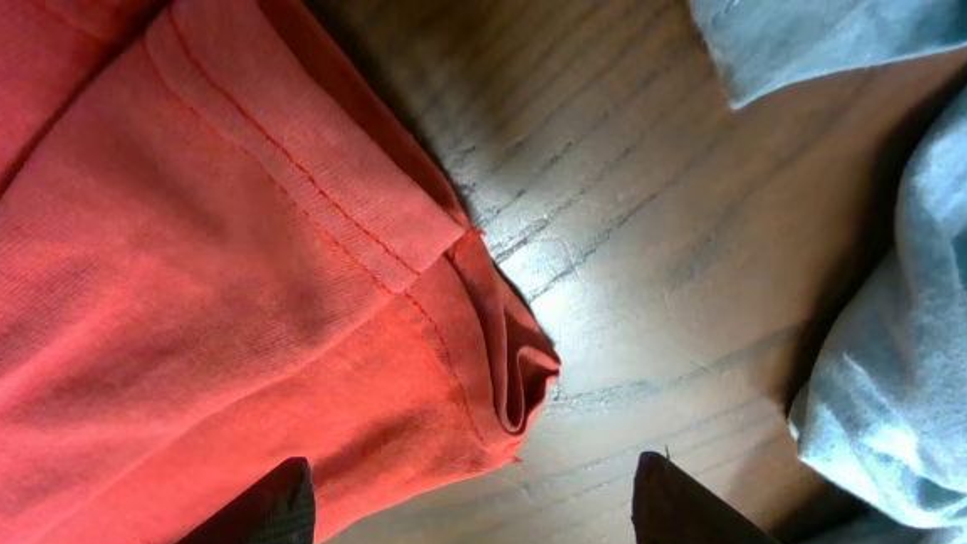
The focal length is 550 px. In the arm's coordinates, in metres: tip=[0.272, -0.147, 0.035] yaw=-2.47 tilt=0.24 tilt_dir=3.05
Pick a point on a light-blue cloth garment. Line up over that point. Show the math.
Light-blue cloth garment: pixel (902, 410)
Going straight down, the gripper lands at: (441, 357)
Error right in the image ≈ 0.106 m
Error up in the image ≈ -0.010 m
Image right, in the arm's axes = (cos(yaw), sin(yaw)) = (cos(-2.47), sin(-2.47)) = (-0.783, -0.622)
Image up, in the arm's axes = (-sin(yaw), cos(yaw)) = (0.622, -0.783)
Move = error right × image right + error up × image up = 0.106 × (-0.783, -0.622) + (-0.010) × (0.622, -0.783) = (-0.089, -0.058) m
Target = tip + move = (0.272, -0.147) + (-0.089, -0.058) = (0.183, -0.205) m
Length of the move = √((-0.089)² + (-0.058)²) = 0.106 m
Lined up to begin with (within 0.02 m)? 0.106 ≥ 0.02, so no
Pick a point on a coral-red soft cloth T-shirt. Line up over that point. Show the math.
Coral-red soft cloth T-shirt: pixel (230, 308)
Going straight down, the gripper lands at: (441, 357)
Error right in the image ≈ -0.042 m
Error up in the image ≈ 0.019 m
Image right, in the arm's axes = (cos(yaw), sin(yaw)) = (cos(-2.47), sin(-2.47)) = (-0.783, -0.622)
Image up, in the arm's axes = (-sin(yaw), cos(yaw)) = (0.622, -0.783)
Move = error right × image right + error up × image up = -0.042 × (-0.783, -0.622) + 0.019 × (0.622, -0.783) = (0.045, 0.011) m
Target = tip + move = (0.272, -0.147) + (0.045, 0.011) = (0.317, -0.136) m
Length of the move = √(0.045² + 0.011²) = 0.046 m
Lined up to begin with (within 0.02 m)? 0.046 ≥ 0.02, so no
